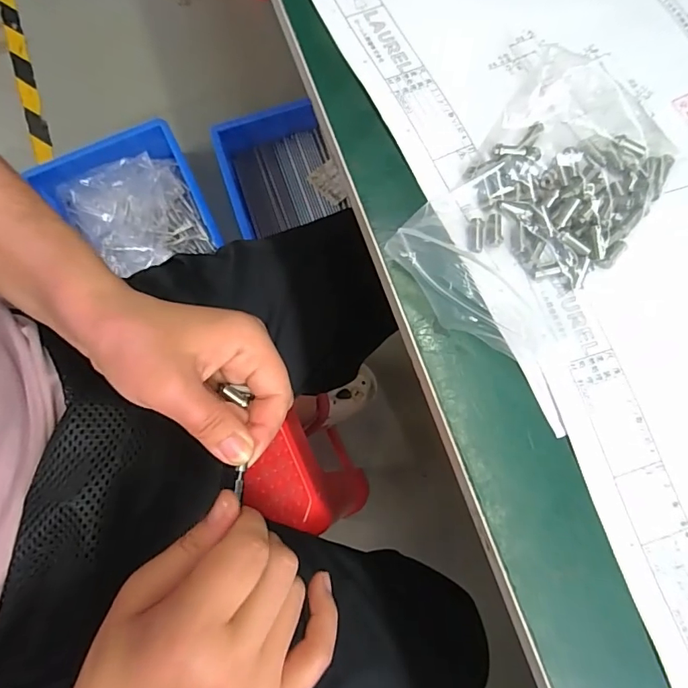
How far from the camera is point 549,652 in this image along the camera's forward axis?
19.1 cm

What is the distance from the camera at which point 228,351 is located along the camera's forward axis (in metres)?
0.232

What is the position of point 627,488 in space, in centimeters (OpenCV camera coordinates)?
(12.4, 6.3, 20.2)

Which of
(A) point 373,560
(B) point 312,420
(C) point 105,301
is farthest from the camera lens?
(B) point 312,420

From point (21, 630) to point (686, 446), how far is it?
1.151 ft

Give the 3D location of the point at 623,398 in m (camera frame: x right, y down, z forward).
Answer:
(0.128, 0.025, 0.209)

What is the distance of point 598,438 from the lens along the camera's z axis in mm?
206

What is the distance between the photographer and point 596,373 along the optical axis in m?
0.212

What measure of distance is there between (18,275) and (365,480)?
2.393 feet

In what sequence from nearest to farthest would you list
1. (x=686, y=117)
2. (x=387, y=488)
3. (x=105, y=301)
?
(x=105, y=301), (x=686, y=117), (x=387, y=488)

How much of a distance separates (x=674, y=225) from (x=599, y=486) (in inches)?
5.36

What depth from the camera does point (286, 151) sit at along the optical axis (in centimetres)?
98.8

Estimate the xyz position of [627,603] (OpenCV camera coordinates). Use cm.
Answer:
(11.7, 10.7, 19.3)

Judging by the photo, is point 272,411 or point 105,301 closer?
point 105,301

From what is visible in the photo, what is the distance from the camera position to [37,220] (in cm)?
23.7

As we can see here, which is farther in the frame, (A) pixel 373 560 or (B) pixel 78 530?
(A) pixel 373 560

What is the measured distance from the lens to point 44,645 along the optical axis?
0.270 meters

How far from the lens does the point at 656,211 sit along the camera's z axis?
0.743 ft

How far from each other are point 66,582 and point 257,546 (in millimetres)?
132

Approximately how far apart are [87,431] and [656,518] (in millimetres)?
285

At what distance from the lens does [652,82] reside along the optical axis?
0.244 m

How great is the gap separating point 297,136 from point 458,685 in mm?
959

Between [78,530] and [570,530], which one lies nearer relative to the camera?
[570,530]
